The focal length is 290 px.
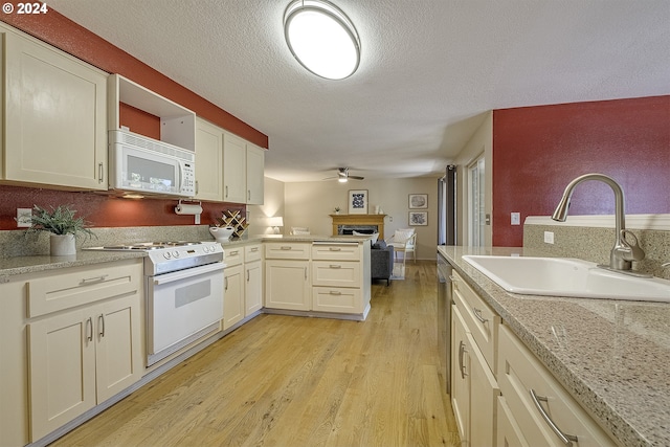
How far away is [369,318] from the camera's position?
10.8 feet

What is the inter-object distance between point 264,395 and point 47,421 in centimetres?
102

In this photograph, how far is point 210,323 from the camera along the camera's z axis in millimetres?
2465

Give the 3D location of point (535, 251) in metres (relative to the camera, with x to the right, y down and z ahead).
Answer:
(1.37, 0.19, 2.02)

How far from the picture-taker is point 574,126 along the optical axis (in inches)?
110

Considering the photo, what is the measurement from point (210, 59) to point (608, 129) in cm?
349

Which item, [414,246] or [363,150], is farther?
[414,246]

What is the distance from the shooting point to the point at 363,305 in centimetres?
326

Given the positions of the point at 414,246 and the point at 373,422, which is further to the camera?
the point at 414,246

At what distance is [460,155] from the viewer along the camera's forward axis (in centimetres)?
483

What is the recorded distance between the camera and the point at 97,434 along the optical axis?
149cm

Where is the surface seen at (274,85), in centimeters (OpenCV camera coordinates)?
(-50, -114, 243)

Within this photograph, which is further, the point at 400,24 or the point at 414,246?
the point at 414,246

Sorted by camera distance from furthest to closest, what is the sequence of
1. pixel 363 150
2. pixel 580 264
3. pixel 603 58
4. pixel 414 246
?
1. pixel 414 246
2. pixel 363 150
3. pixel 603 58
4. pixel 580 264

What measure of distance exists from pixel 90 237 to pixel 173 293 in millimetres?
705

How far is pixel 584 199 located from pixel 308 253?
2.76 m

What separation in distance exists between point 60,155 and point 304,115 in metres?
2.07

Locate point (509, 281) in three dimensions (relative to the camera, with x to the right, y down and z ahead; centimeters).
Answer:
(87, 29, 148)

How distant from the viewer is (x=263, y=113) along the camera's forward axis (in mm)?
3080

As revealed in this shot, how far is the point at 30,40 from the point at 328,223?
23.5 ft

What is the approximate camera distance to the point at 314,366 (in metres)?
2.20

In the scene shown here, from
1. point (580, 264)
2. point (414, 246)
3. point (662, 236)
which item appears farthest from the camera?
point (414, 246)

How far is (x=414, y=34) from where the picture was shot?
5.82ft
